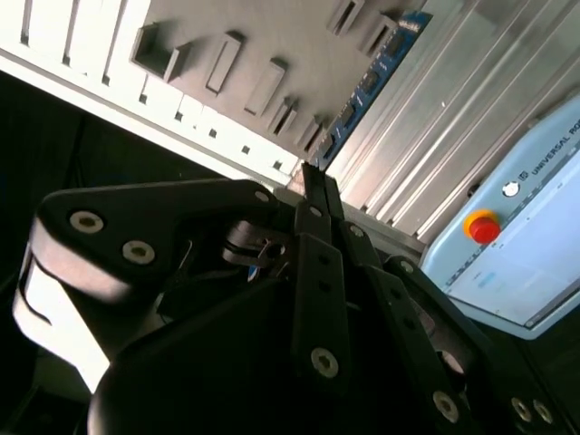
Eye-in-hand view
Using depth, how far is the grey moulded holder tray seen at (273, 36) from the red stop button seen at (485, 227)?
29.0 cm.

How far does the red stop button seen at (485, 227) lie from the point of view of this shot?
37.8 cm.

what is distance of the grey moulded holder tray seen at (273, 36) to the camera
33.3 cm.

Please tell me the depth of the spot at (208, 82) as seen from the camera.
34.9 cm.

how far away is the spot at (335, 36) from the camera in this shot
33.2 cm.

